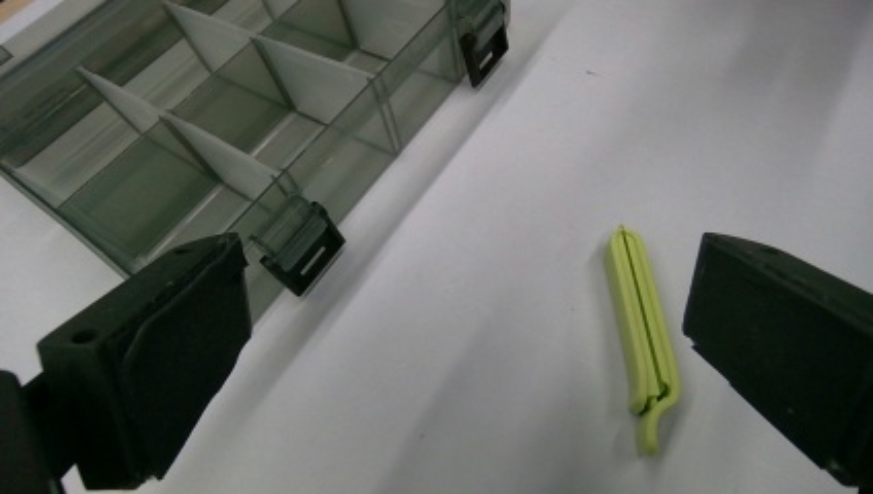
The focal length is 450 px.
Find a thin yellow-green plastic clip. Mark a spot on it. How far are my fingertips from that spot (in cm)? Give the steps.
Where the fingertips would meet: at (474, 276), depth: about 11.4 cm
Thin yellow-green plastic clip: at (649, 361), depth: about 12.8 cm
Ahead = object depth - fingertip depth = 12.8 - 11.4 = 1.4 cm
Right of the fingertips: about 5.2 cm
Down from the fingertips: about 2.5 cm
Distance = sqrt(ahead^2 + right^2 + down^2) = sqrt(1.4^2 + 5.2^2 + 2.5^2) = 5.9 cm
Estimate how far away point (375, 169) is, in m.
0.181
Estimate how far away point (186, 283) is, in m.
0.069
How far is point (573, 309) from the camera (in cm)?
14.6
